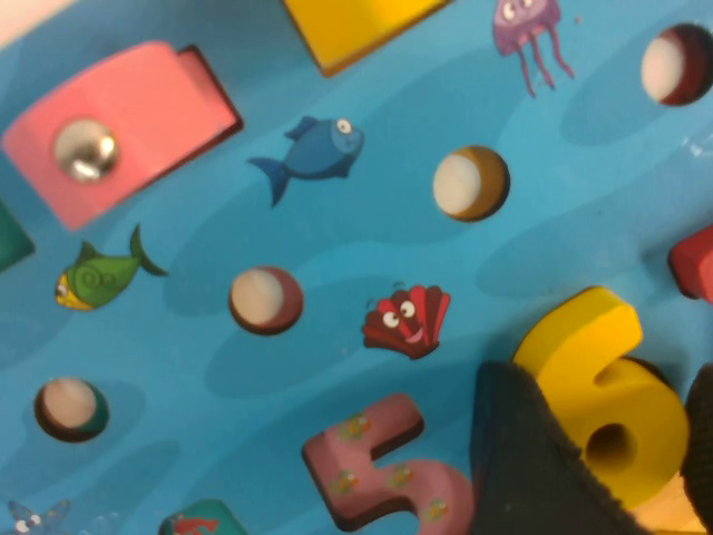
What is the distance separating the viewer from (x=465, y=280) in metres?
0.11

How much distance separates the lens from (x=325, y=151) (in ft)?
0.34

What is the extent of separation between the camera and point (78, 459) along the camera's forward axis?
0.12m

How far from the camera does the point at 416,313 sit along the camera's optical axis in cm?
11.4

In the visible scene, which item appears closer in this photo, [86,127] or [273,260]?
[86,127]

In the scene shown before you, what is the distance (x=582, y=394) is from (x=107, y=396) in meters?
0.08

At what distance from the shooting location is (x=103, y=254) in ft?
0.36

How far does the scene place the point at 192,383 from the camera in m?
0.12

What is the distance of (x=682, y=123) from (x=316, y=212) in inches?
2.31

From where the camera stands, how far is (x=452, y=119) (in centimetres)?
10.5

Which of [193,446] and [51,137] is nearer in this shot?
[51,137]

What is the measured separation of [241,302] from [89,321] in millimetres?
24

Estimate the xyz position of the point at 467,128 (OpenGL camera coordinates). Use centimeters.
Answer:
(1.7, 2.3, -10.5)

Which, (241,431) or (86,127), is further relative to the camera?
(241,431)

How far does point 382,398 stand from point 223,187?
0.04m

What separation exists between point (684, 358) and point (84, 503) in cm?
10.9

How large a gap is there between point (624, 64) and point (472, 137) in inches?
0.98

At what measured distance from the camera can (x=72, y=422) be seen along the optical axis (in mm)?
119

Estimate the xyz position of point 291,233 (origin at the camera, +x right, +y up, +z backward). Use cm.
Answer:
(-1.1, 0.7, -10.9)

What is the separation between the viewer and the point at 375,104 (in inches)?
4.07

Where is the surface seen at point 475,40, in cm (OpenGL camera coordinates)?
(1.7, 3.5, -10.1)
